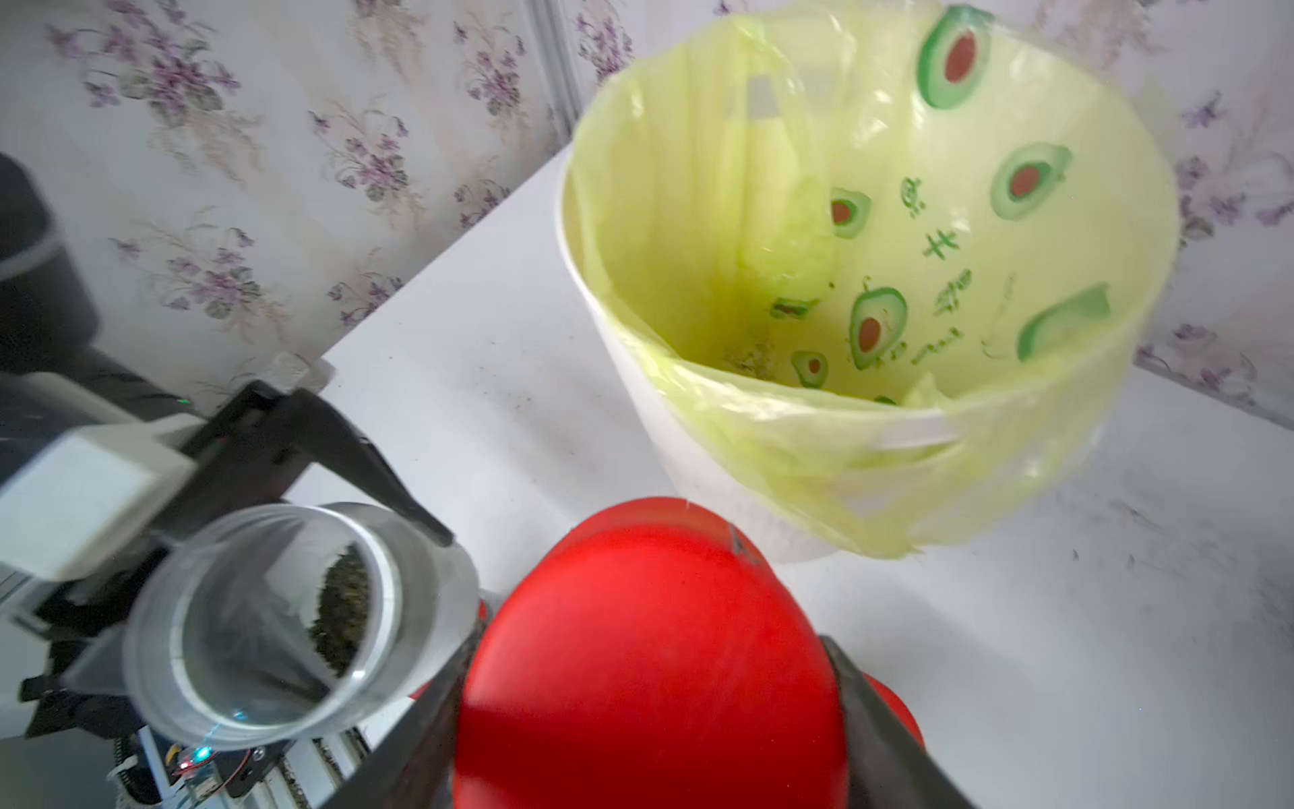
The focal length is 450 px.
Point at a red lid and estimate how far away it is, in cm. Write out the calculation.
Position in the image: (649, 689)
Edge pixels: (476, 653), (825, 653)
Apparent size = 825 − 476 = 349 px
Actual size ≈ 5.9 cm
Distance = focal length × actual size / apparent size = 450 × 5.9 / 349 = 7.6 cm
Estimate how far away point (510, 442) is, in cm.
51.2
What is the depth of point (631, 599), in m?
0.075
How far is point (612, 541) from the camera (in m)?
0.079
